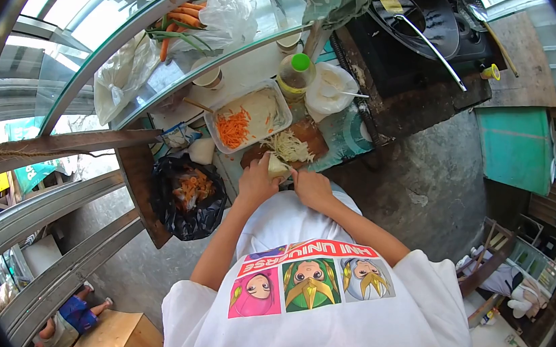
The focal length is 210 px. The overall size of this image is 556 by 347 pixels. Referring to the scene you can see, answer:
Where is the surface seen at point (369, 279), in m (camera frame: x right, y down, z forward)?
(0.109, 0.127, 0.207)

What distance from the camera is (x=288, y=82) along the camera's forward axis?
36.1 cm

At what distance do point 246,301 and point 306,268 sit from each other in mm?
86

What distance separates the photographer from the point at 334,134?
22.15 inches

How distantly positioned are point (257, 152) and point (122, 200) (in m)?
1.491

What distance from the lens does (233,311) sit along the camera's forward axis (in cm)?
20.3

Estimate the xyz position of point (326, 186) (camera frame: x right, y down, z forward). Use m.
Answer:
(0.109, 0.028, 0.458)

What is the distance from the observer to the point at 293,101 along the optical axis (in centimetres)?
52.3

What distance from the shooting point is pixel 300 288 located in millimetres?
222

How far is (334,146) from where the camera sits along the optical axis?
567mm

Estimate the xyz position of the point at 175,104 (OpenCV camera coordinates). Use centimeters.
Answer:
(-26.9, -18.2, 47.6)

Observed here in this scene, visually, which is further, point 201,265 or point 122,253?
point 122,253

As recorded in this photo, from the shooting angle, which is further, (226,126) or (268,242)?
(226,126)

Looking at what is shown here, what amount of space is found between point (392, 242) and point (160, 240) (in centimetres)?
55.3

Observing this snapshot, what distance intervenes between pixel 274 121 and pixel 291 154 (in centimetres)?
10.0

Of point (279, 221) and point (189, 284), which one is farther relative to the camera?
point (279, 221)

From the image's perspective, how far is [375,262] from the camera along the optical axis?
234 mm

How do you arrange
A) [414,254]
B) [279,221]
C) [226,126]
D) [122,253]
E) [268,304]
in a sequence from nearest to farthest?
[268,304] < [414,254] < [279,221] < [226,126] < [122,253]

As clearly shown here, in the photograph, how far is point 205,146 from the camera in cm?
53.2

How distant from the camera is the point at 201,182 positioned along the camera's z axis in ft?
1.847

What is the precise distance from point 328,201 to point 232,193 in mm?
282

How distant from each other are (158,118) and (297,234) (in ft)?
1.640

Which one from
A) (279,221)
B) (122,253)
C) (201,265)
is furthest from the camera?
(122,253)
